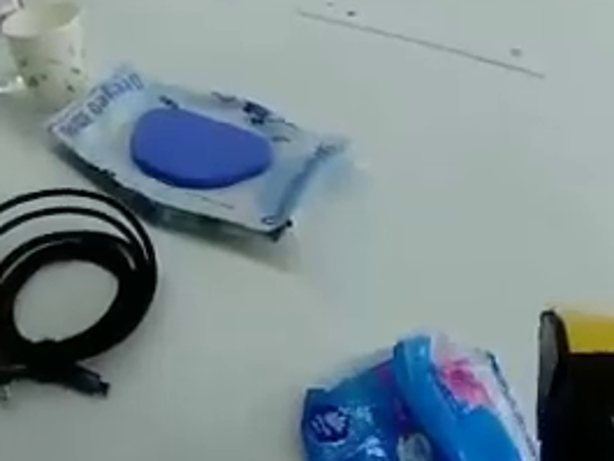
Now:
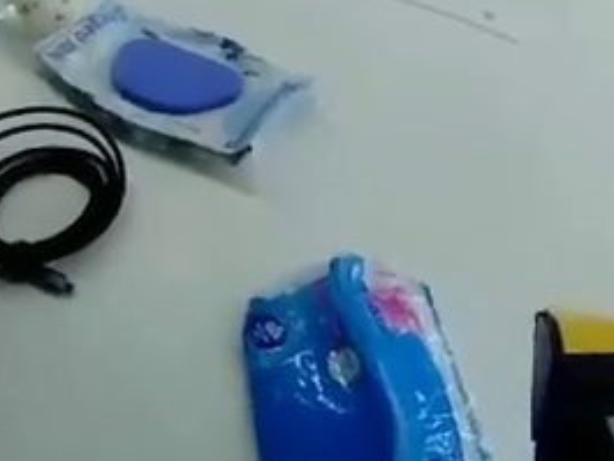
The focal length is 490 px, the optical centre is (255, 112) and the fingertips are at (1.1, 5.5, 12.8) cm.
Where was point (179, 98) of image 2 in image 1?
[206, 171]
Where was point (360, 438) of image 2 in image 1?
out of view
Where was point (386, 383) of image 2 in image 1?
out of view
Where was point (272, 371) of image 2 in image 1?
out of view
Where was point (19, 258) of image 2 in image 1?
[47, 357]
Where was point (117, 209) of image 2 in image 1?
[150, 298]
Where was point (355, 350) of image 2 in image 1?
[426, 435]
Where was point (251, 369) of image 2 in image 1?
out of view
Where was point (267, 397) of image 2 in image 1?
out of view
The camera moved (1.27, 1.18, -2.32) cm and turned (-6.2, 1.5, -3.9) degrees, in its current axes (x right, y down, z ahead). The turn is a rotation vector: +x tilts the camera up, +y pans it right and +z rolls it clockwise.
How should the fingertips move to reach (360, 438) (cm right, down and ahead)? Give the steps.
Same point in image 1: out of view, so can't triangulate
Depth ≈ 16.9 cm
Right of the camera ≈ 4.4 cm
Down from the camera ≈ 13.7 cm
Offset = (right, down, depth) - fingertips = (4.4, 13.7, 16.9) - (1.1, 5.5, 12.8) = (3.3, 8.2, 4.1) cm
Is that point where the fingertips would close? no
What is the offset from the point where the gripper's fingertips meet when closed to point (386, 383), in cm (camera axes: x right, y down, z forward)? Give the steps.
Same point in image 1: out of view, so can't triangulate
Depth ≈ 18.0 cm
Right of the camera ≈ 5.5 cm
Down from the camera ≈ 11.5 cm
Offset = (right, down, depth) - fingertips = (5.5, 11.5, 18.0) - (1.1, 5.5, 12.8) = (4.4, 6.0, 5.2) cm
Is that point where the fingertips would close? no
